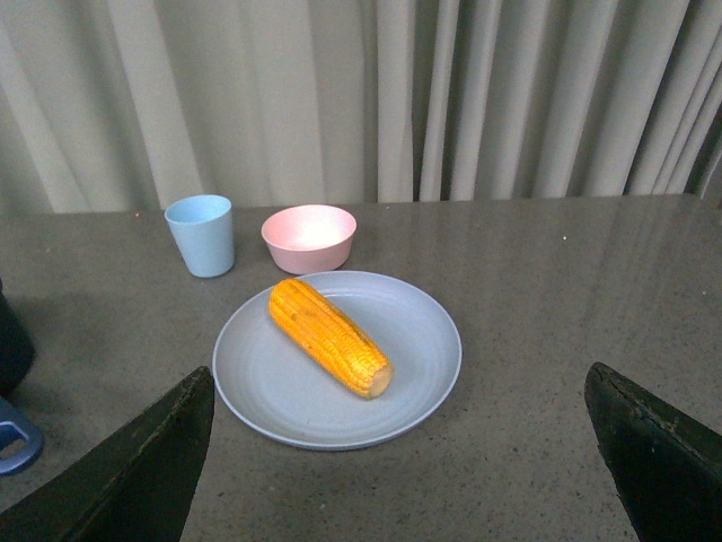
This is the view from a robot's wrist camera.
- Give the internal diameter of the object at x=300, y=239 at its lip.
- Approximately 11.5 cm
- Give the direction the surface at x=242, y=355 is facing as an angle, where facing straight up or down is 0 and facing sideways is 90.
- Approximately 31°
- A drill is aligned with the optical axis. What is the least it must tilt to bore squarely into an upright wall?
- Approximately 32°
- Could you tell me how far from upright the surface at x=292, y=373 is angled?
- Approximately 88°
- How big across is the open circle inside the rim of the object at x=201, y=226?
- Approximately 7.3 cm
